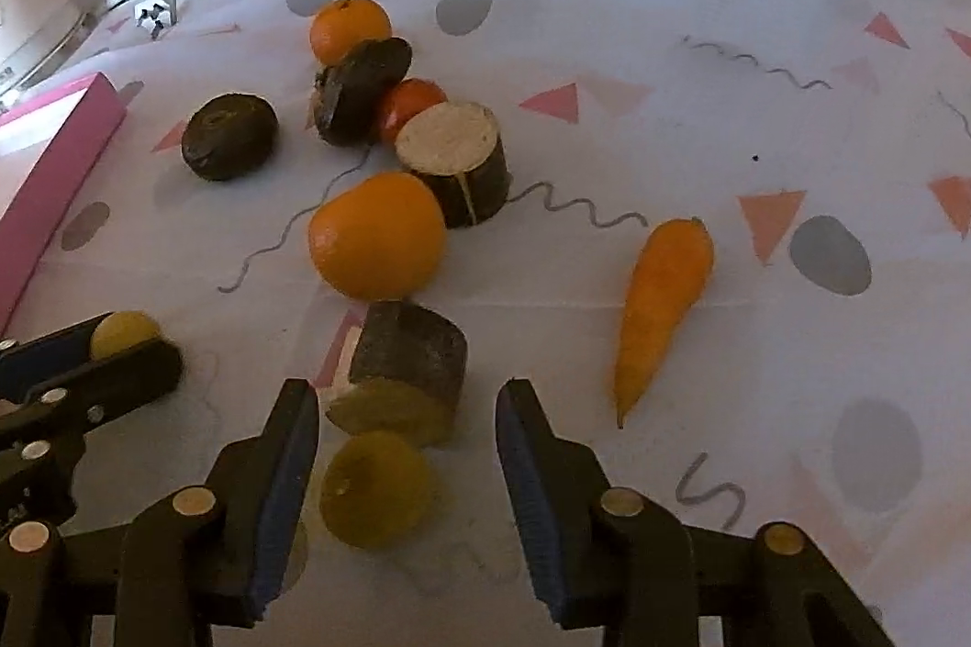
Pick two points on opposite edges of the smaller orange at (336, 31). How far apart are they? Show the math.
True span ≈ 3.7 cm
Edge pixels: (310, 45), (382, 8)
Span in the image = √((382 - 310)² + (45 - 8)²) = 81 px
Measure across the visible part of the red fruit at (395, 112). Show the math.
True span ≈ 2.7 cm
Edge pixels: (376, 129), (432, 82)
Span in the image = √((432 - 376)² + (129 - 82)²) = 73 px
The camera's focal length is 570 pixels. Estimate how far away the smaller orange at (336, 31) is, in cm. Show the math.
Distance = focal length × true span / span in the image = 570 × 3.7 / 81 = 26.0 cm
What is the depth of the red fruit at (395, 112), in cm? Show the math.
Distance = focal length × true span / span in the image = 570 × 2.7 / 73 = 21.1 cm
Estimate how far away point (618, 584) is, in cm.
6.1
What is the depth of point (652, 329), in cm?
13.2
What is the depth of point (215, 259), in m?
0.204
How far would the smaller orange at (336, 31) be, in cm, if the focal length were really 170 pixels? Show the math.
Distance = focal length × true span / span in the image = 170 × 3.7 / 81 = 7.8 cm
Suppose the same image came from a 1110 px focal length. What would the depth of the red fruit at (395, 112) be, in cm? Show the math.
Distance = focal length × true span / span in the image = 1110 × 2.7 / 73 = 41.1 cm
